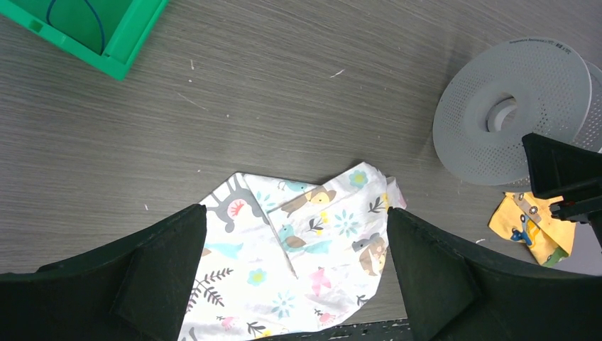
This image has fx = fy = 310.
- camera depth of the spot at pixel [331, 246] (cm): 42.2
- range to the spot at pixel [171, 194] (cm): 35.1
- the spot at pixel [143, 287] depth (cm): 8.9
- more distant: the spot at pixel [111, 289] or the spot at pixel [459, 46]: spot at pixel [459, 46]
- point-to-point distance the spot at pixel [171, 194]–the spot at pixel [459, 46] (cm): 49.3
